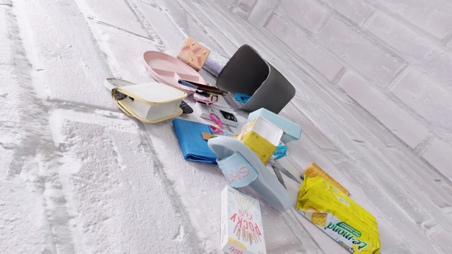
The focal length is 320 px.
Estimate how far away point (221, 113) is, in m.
0.974
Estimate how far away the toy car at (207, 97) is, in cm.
95.9
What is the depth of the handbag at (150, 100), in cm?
79.2
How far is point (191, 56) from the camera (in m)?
1.119
